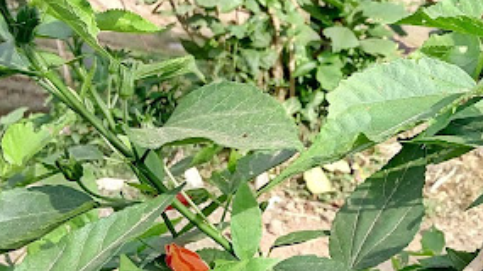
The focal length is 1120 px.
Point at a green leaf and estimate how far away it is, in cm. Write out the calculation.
Position in the image: (382, 107)
Opposite edges: (270, 183), (456, 66)
Apparent size = √((456 − 270)² + (183 − 66)²) = 220 px
Actual size ≈ 13.8 cm
Distance from the camera = focal length × actual size ÷ apparent size = 1120 × 13.8 ÷ 220 = 70.3 cm
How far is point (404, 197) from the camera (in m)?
0.773
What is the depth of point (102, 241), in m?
0.683
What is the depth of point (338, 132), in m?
0.681
